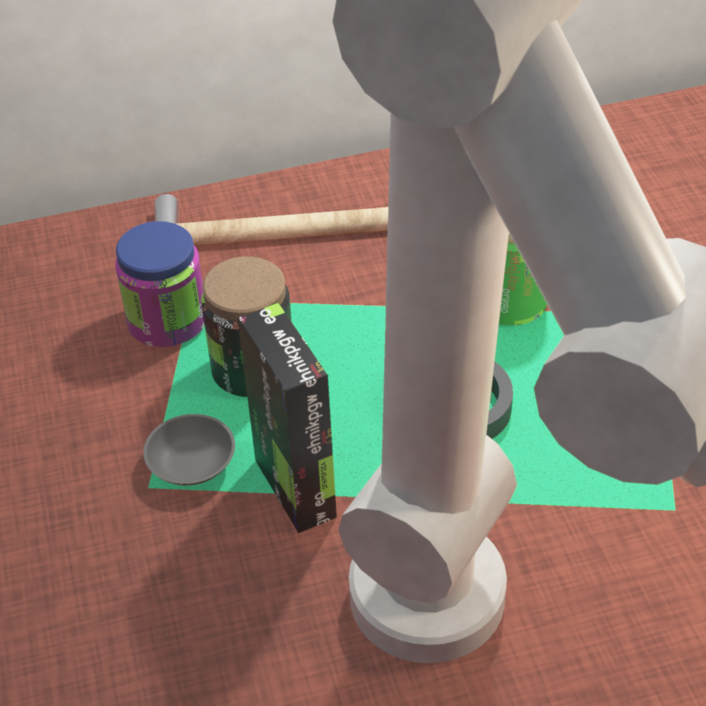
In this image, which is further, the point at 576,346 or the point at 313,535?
the point at 313,535

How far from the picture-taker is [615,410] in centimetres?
76.1

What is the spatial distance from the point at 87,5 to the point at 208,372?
20.47 inches

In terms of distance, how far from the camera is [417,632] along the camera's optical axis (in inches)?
42.84

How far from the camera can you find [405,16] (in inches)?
27.31

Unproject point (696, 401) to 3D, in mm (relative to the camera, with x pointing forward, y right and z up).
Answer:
(738, 185, -26)

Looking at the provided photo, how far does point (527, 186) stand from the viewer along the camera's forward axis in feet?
2.402

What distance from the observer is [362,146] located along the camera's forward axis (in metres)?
1.851

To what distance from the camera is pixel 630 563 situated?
117.1cm

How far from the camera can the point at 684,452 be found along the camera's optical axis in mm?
753

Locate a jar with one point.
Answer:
(160, 283)

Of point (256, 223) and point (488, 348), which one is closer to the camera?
point (488, 348)

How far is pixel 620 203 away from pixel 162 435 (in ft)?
2.095

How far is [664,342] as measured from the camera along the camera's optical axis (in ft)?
2.434

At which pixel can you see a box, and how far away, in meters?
[289, 416], 1.092 meters

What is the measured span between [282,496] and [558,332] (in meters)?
0.343

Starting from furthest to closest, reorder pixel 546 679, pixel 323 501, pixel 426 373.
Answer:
pixel 323 501 > pixel 546 679 > pixel 426 373

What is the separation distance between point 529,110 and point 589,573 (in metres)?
0.559

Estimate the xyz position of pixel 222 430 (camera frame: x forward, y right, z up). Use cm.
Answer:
(126.6, -12.0, -7.2)
